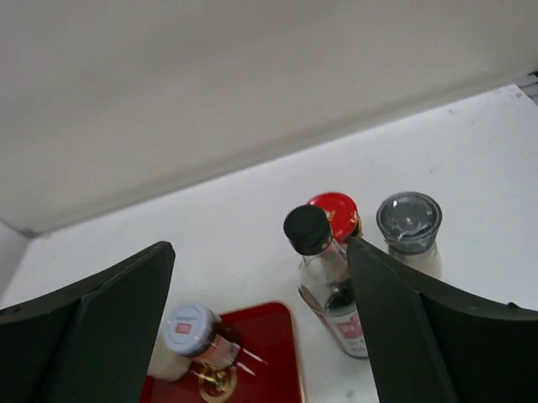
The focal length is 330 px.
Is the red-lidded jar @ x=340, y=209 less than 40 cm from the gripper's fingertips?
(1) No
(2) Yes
(2) Yes
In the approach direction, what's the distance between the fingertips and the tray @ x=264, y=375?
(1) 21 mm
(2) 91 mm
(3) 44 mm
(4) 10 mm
(1) 21 mm
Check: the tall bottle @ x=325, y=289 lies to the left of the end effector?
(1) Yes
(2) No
(2) No
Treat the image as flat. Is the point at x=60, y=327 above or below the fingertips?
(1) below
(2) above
(1) below
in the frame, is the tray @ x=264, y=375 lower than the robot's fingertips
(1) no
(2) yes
(2) yes
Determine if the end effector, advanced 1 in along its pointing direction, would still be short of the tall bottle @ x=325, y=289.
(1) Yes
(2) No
(1) Yes
